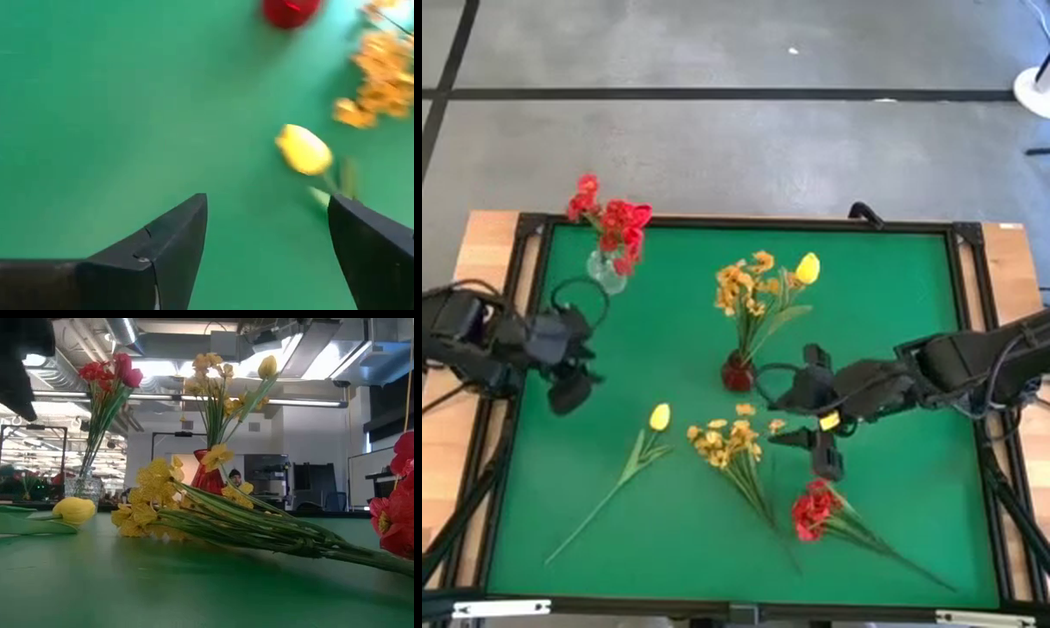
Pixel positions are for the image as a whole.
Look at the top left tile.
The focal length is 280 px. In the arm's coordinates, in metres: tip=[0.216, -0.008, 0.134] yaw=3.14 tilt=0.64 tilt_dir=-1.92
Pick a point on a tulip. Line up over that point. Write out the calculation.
Tulip: at (303, 148)
Spot straight below the gripper: (206, 217)
Offset right in the picture ~ 0.084 m
Offset up in the picture ~ 0.062 m
Picture right, in the arm's axes = (cos(yaw), sin(yaw)) = (cos(3.14), sin(3.14)) = (-1.000, 0.002)
Picture up, in the arm's axes = (-sin(yaw), cos(yaw)) = (-0.002, -1.000)
Move = offset right * picture right + offset up * picture up = 0.084 * (-1.000, 0.002) + 0.062 * (-0.002, -1.000) = (-0.084, -0.062) m
New position = tip + move = (0.216, -0.008) + (-0.084, -0.062) = (0.132, -0.070) m
Distance to move = sqrt((-0.084)**2 + (-0.062)**2) = 0.104 m
Already lined up (within 0.02 m)? 0.104 >= 0.02, so no
